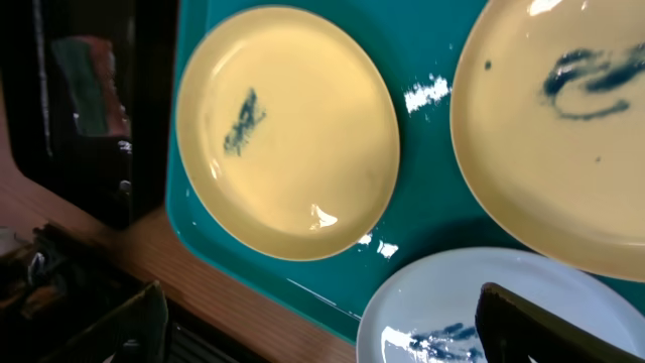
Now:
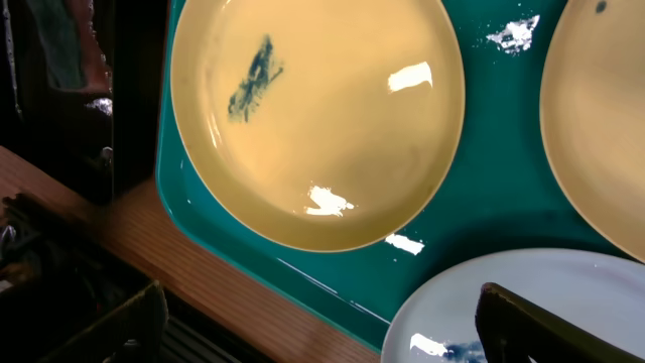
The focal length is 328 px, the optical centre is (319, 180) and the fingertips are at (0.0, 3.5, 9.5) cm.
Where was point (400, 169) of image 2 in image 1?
[360, 189]
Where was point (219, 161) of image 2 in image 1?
[218, 189]
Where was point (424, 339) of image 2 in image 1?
[393, 331]
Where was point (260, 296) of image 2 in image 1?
[257, 304]
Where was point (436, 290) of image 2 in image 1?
[399, 287]
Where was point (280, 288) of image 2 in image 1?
[272, 294]
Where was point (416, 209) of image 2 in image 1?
[374, 220]
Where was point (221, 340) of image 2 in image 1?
[224, 346]
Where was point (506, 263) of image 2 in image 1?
[449, 260]
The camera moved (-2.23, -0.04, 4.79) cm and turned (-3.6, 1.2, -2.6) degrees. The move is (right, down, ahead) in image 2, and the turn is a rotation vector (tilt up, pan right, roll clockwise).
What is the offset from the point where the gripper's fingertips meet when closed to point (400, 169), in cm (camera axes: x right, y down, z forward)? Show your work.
Same point in image 1: (360, 189)
Lens distortion: small
With the camera's turn undone = (360, 189) rotated by (3.6, -1.2, 2.6) degrees = (353, 170)
Shift in x = 353 − 400 = -47 px
Pixels from centre = 353 − 319 = 34 px
Depth = (focal length × move right − pixels from centre × move ahead) / shift = (328 × (-2.23) − 34 × 4.79) / (-47) = (-731.44 − 162.86) / (-47) = -894.3 / (-47) = 19.0 cm
Right of the camera = (x − centre x) × depth / focal length = (400 − 319) × 19.0 / 328 = 4.7 cm
Down from the camera = (y − centre y) × depth / focal length = (169 − 180) × 19.0 / 328 = -0.6 cm
From the fingertips = (right, down, depth) − fingertips = (4.7, -0.6, 19.0) − (0.0, 3.5, 9.5) = (4.7, -4.1, 9.5) cm
Would closing now pinch that exact spot? no
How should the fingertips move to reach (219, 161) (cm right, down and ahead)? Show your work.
Same point in image 1: (218, 189)
Lens distortion: small
With the camera's turn undone = (218, 189) rotated by (3.6, -1.2, 2.6) degrees = (211, 164)
Shift in x = 211 − 219 = -8 px, too small to triangulate
Estimated depth ≈ 24.4 cm
Right of the camera = (x − centre x) × depth / focal length = (219 − 319) × 24.4 / 328 = -7.4 cm
Down from the camera = (y − centre y) × depth / focal length = (161 − 180) × 24.4 / 328 = -1.4 cm
From the fingertips = (right, down, depth) − fingertips = (-7.4, -1.4, 24.4) − (0.0, 3.5, 9.5) = (-7.4, -4.9, 14.9) cm
Would closing now pinch that exact spot? no
